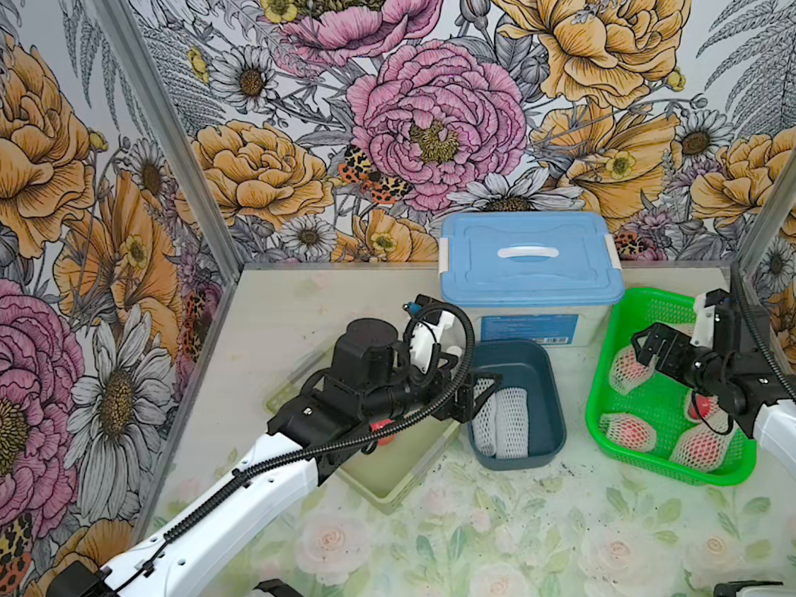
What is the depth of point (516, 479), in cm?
91.6
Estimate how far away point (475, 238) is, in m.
1.039
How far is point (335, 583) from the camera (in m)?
0.810
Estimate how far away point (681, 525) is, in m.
0.869
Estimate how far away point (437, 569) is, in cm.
82.3
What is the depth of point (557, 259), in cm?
101.4
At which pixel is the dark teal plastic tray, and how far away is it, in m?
(526, 366), 1.046 m
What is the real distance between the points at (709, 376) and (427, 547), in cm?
49.6
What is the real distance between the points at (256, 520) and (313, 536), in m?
0.408
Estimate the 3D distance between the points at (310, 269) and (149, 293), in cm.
38.3
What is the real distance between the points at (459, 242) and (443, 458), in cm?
40.4
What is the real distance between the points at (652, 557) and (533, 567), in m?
0.186
